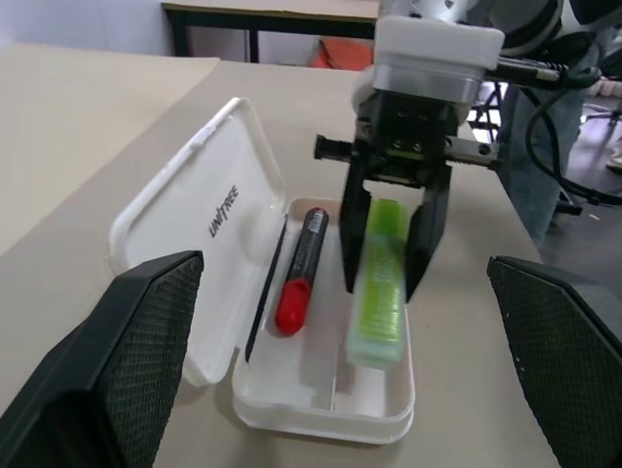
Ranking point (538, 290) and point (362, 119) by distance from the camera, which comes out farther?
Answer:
point (362, 119)
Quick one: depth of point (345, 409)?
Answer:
roughly 21.6 cm
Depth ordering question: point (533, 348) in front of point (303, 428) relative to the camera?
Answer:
yes
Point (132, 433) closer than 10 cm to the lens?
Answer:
yes
